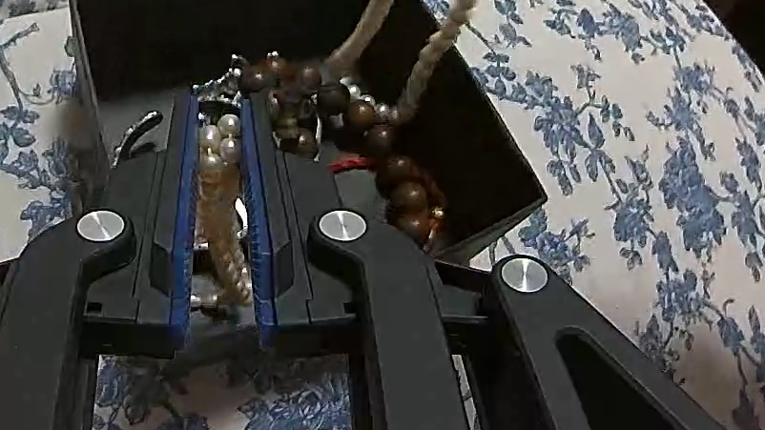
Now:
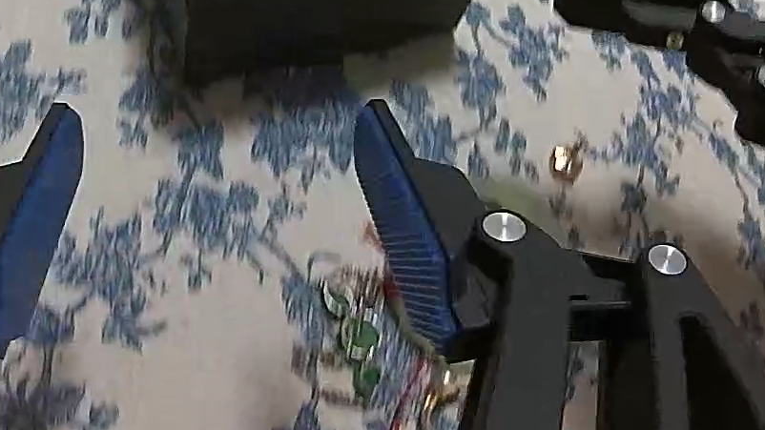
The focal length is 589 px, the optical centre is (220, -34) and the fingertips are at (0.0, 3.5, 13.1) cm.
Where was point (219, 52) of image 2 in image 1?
[199, 357]
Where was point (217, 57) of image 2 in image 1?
[196, 358]
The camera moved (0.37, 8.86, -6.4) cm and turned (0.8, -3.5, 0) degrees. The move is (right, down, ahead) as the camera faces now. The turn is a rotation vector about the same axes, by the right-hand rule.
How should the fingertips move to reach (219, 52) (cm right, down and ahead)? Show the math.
Match in image 1: (199, 357)
Lens distortion: too large to triangulate
Estimated depth ~ 21.0 cm
Right of the camera = (x - centre x) * depth / focal length = (219 - 220) * 21.0 / 589 = 0.0 cm
Down from the camera = (y - centre y) * depth / focal length = (52 - (-34)) * 21.0 / 589 = 3.1 cm
From the fingertips = (right, down, depth) - fingertips = (0.0, 3.1, 21.0) - (0.0, 3.5, 13.1) = (0.0, -0.4, 7.9) cm
Between the fingers? no
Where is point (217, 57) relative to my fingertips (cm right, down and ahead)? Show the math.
Match in image 1: (196, 358)
Lens distortion: too large to triangulate
Estimated depth ~ 21.2 cm
Right of the camera = (x - centre x) * depth / focal length = (217 - 220) * 21.2 / 589 = -0.1 cm
Down from the camera = (y - centre y) * depth / focal length = (57 - (-34)) * 21.2 / 589 = 3.3 cm
From the fingertips = (right, down, depth) - fingertips = (-0.1, 3.3, 21.2) - (0.0, 3.5, 13.1) = (-0.1, -0.2, 8.1) cm
Between the fingers? no
